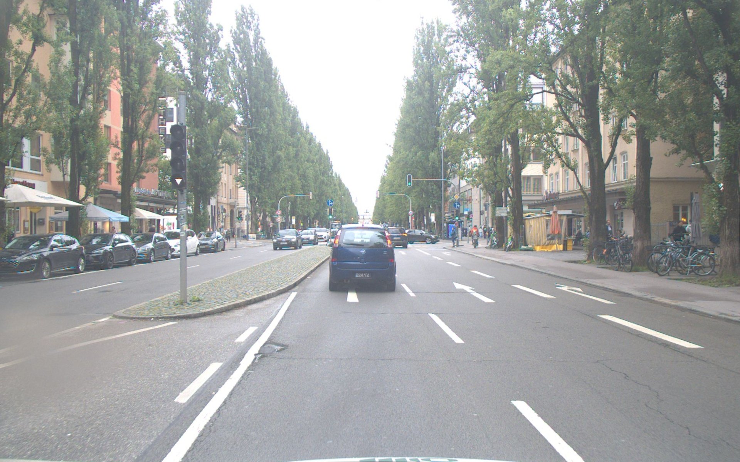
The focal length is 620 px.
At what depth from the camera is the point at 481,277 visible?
65.4 feet

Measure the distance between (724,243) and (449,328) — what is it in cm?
1176

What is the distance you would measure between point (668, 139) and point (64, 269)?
20.4m

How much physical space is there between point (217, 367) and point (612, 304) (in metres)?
8.95

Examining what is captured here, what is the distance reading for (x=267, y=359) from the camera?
7294mm

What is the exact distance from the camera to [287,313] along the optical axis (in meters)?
11.5

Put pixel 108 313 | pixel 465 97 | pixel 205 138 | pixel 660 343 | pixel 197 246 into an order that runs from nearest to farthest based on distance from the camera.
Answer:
pixel 660 343 < pixel 108 313 < pixel 197 246 < pixel 465 97 < pixel 205 138

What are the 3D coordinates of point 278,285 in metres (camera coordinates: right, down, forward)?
(-2.42, 1.37, 15.38)

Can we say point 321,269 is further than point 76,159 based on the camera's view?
No

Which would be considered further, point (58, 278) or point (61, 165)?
point (61, 165)

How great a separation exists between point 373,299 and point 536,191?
228ft

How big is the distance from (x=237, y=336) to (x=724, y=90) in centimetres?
1561

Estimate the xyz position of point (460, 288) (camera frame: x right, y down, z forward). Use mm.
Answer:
(2155, 1504, 15899)

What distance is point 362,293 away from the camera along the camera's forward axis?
48.4 ft

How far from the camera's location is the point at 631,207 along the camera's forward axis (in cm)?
2339

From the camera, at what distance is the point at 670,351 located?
26.2 ft

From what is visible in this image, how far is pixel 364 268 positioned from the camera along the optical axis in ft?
48.1

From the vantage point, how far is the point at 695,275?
19.3m

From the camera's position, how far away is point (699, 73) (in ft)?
58.5

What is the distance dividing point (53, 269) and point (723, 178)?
21.3 meters

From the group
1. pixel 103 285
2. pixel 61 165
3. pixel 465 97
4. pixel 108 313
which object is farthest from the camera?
pixel 465 97

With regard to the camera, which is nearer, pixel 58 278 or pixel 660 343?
pixel 660 343

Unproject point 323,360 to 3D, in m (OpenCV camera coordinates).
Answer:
(-0.62, 1.48, 7.28)
